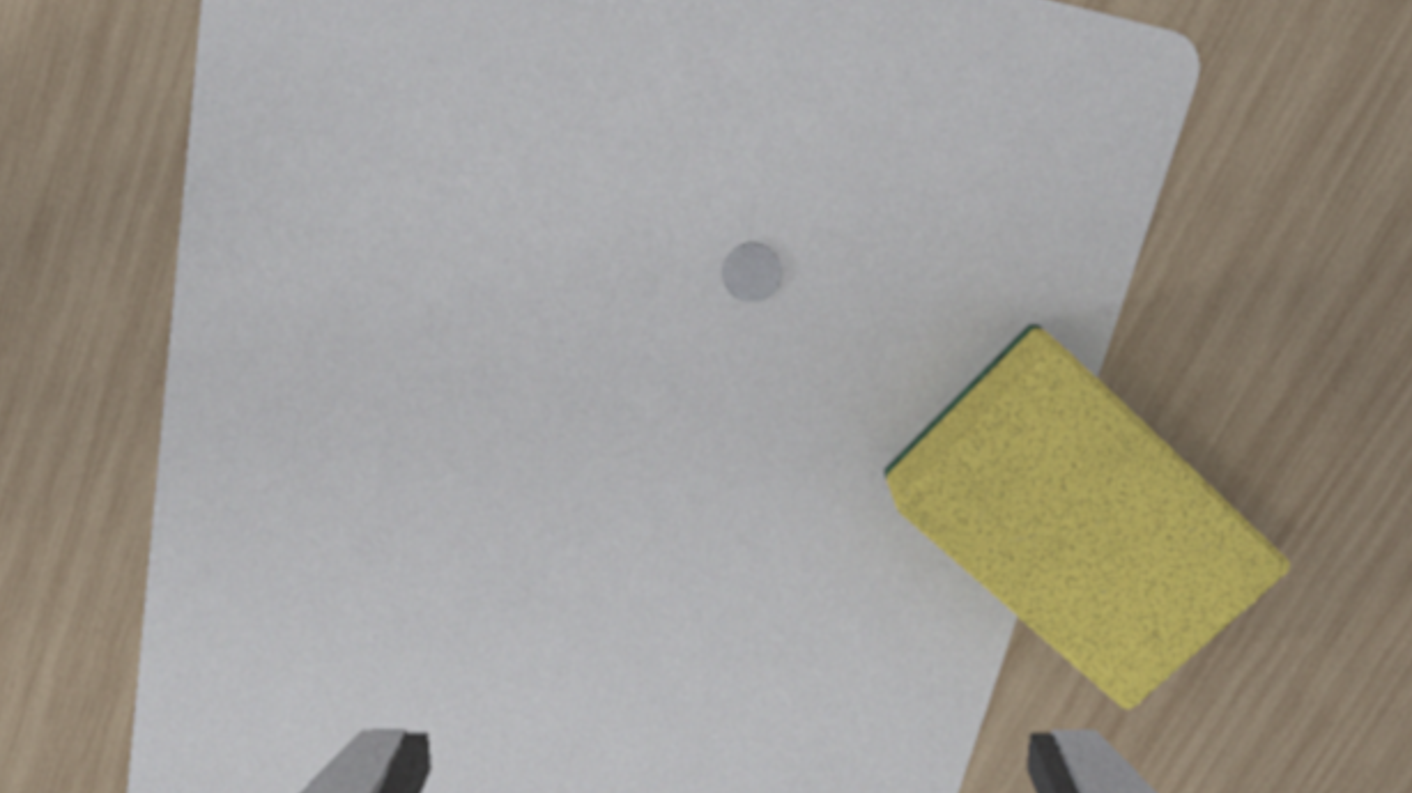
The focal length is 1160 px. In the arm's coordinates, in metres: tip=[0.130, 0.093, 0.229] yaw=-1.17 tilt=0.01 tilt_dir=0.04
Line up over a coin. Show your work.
Coin: at (750, 272)
Where the gripper would land: (726, 273)
Offset right in the picture ≈ 0.007 m
Offset up in the picture ≈ 0.000 m
Picture right, in the arm's axes = (cos(yaw), sin(yaw)) = (cos(-1.17), sin(-1.17)) = (0.390, -0.921)
Picture up, in the arm's axes = (-sin(yaw), cos(yaw)) = (0.921, 0.390)
Move = offset right * picture right + offset up * picture up = 0.007 * (0.390, -0.921) + 0.000 * (0.921, 0.390) = (0.003, -0.006) m
Target = tip + move = (0.130, 0.093) + (0.003, -0.006) = (0.133, 0.087) m
Distance to move = sqrt(0.003^2 + (-0.006)^2) = 0.007 m
Lined up already (within 0.02 m)? 0.007 < 0.02, so yes
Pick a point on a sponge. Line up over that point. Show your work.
Sponge: at (1081, 518)
Where the gripper would land: (726, 273)
Offset right in the picture ≈ 0.106 m
Offset up in the picture ≈ -0.068 m
Picture right, in the arm's axes = (cos(yaw), sin(yaw)) = (cos(-1.17), sin(-1.17)) = (0.390, -0.921)
Picture up, in the arm's axes = (-sin(yaw), cos(yaw)) = (0.921, 0.390)
Move = offset right * picture right + offset up * picture up = 0.106 * (0.390, -0.921) + (-0.068) * (0.921, 0.390) = (-0.021, -0.124) m
Target = tip + move = (0.130, 0.093) + (-0.021, -0.124) = (0.109, -0.031) m
Distance to move = sqrt((-0.021)^2 + (-0.124)^2) = 0.126 m
Lined up already (within 0.02 m)? 0.126 >= 0.02, so no
